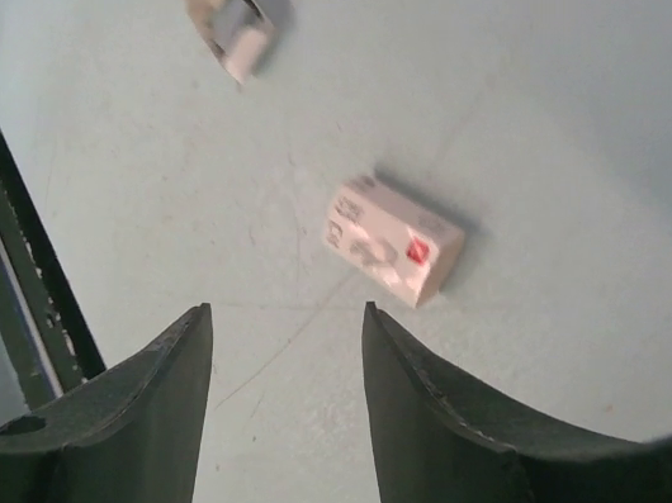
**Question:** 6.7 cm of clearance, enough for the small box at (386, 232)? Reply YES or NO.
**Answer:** YES

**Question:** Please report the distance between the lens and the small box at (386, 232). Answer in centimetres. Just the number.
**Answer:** 22.1

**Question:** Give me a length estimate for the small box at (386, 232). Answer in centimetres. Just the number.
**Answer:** 5.7

